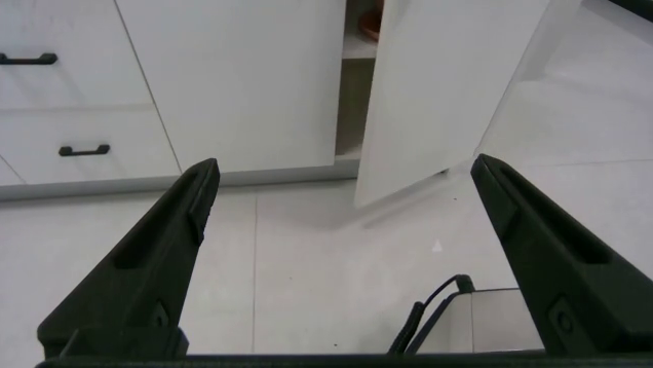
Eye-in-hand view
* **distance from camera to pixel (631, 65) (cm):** 150.8
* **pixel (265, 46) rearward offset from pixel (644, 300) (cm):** 55.2
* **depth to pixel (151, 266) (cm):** 7.8
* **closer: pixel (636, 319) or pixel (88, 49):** pixel (636, 319)
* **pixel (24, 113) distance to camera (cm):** 66.1
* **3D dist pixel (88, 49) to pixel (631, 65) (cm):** 206.0
